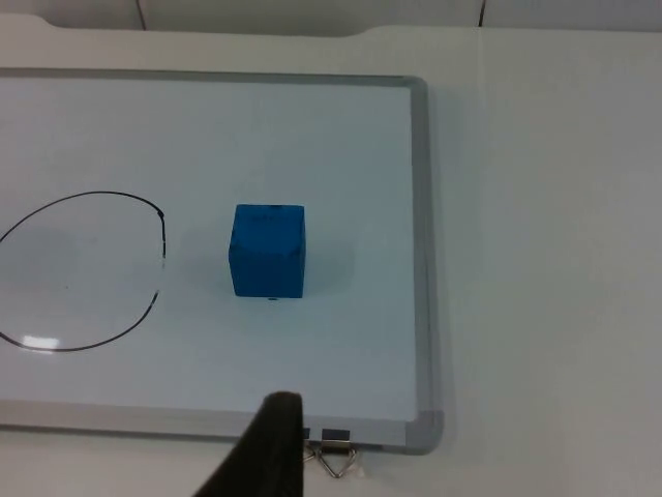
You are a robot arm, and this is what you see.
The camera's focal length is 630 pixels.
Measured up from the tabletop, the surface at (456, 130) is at 0.0 cm.
